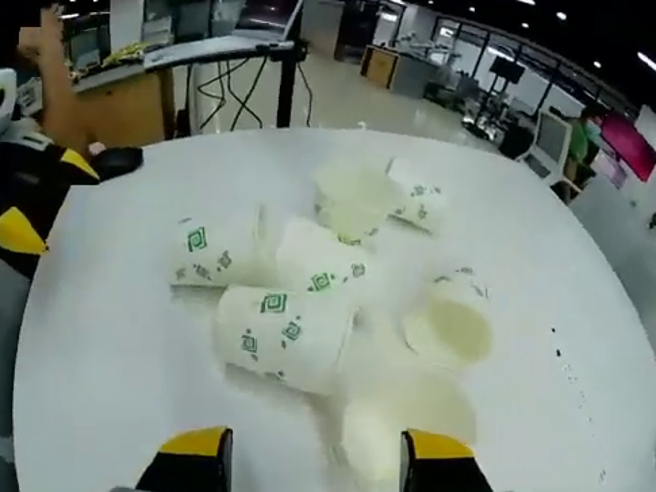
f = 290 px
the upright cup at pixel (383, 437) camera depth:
17.2 cm
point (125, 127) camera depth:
133.9 cm
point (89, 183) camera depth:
19.6 cm
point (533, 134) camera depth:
281.1 cm
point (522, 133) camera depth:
295.0 cm
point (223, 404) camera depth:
16.7 cm
